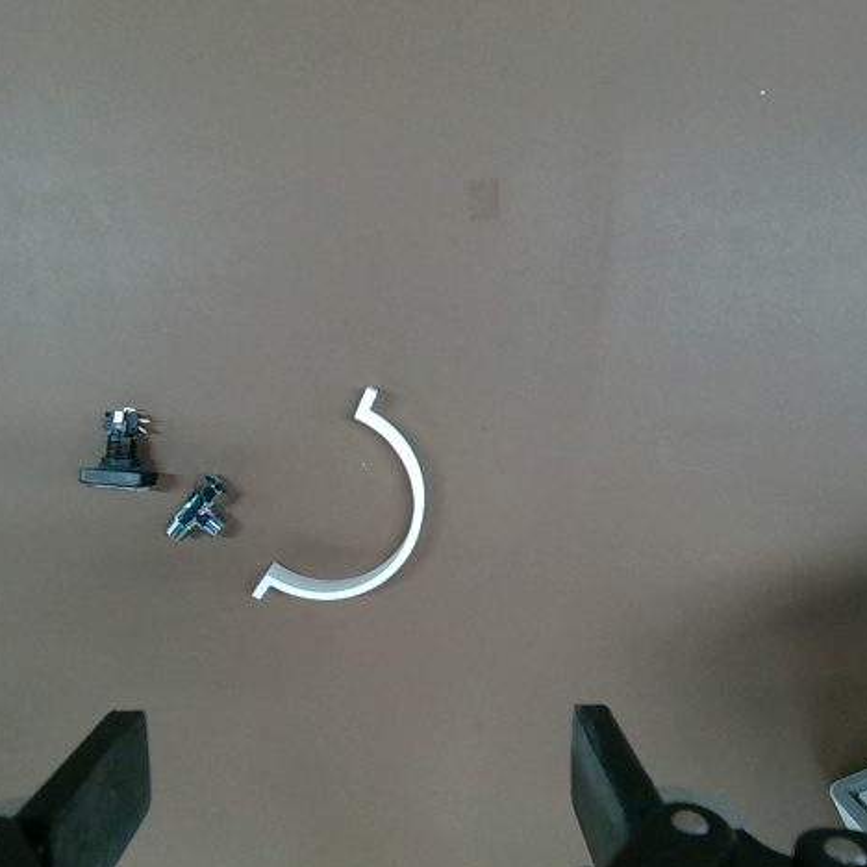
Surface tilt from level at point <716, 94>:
0 degrees
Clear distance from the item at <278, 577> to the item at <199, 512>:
0.05 m
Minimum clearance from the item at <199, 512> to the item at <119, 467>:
0.03 m
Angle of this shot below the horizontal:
82 degrees
